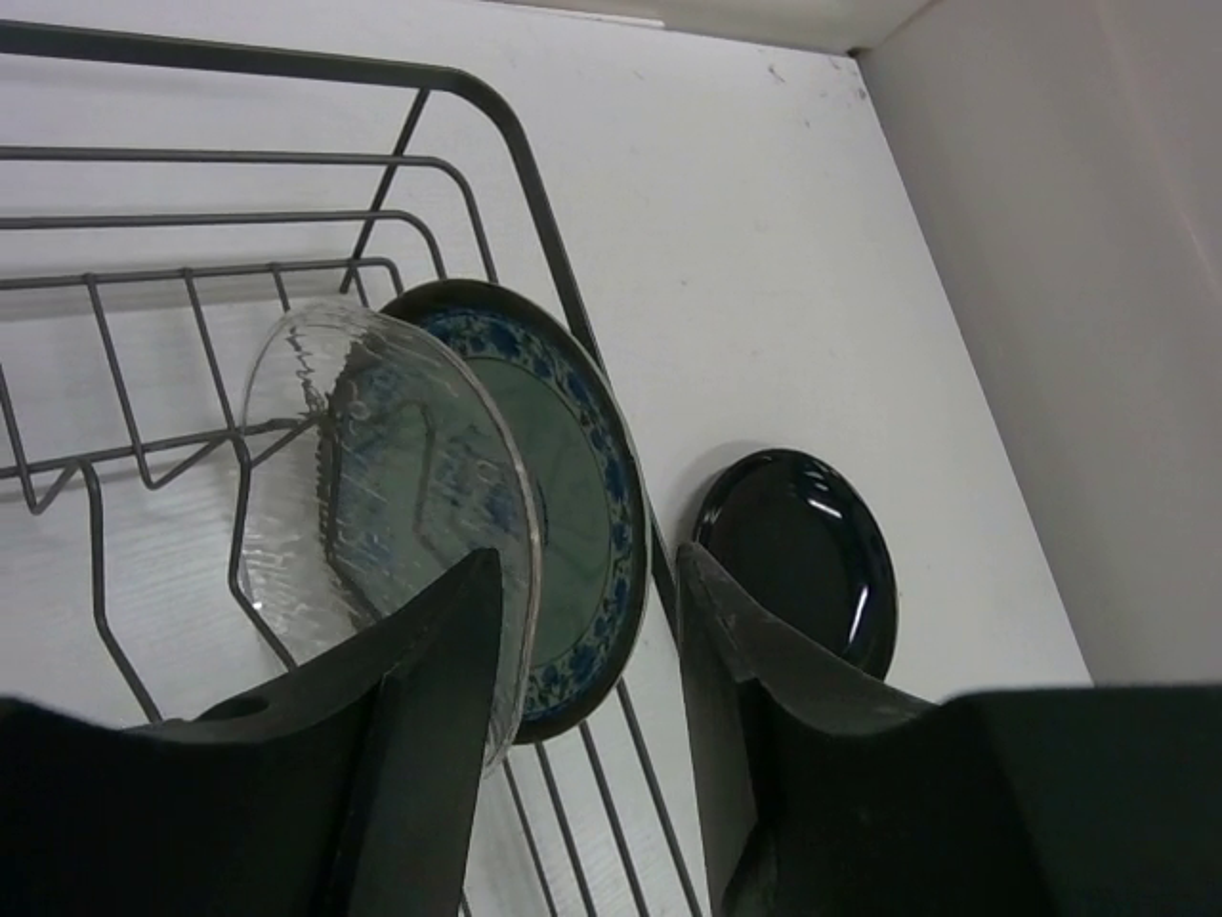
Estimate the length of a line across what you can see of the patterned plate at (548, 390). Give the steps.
Real span ≈ 12.8 cm
Opposite edges: (478, 281), (604, 693)
Span in the image = sqrt((604 - 478)^2 + (693 - 281)^2) = 431 px
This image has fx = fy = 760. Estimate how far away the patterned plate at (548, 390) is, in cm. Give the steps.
Depth = focal length * real span / span in the image = 760 * 12.8 / 431 = 22.6 cm
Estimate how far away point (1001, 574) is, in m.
0.531
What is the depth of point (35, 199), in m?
0.270
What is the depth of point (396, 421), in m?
0.247
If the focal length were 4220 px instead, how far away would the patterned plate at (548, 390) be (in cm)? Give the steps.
Depth = focal length * real span / span in the image = 4220 * 12.8 / 431 = 125.3 cm
